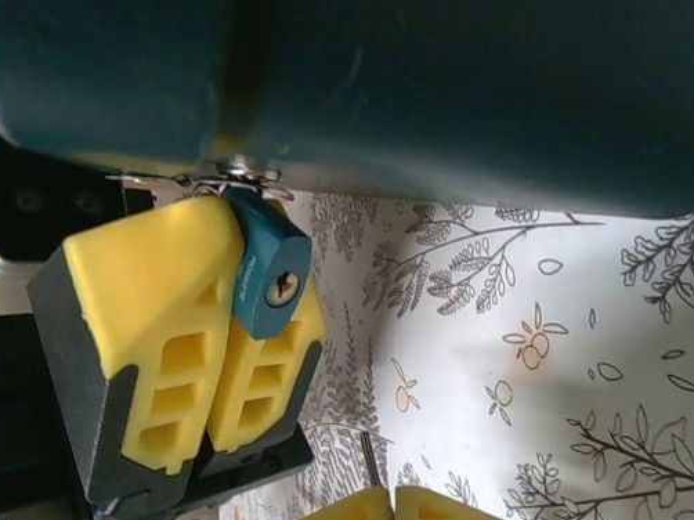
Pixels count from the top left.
At a constant speed, which of the padlock or the key @ (369, 458) would the camera reach later if heading straight for it?
1: the padlock
2: the key
2
Pulling a blind down over this picture from the top, which disappears first: the padlock or the key @ (369, 458)?
1: the padlock
2: the key
1
Would the lens need a shorter focus distance for the key @ (369, 458) than for the padlock?
1: no
2: yes
1
Discarding the one that sits lower in the picture, which of the padlock or the key @ (369, 458) is kept?
1: the key
2: the padlock
2
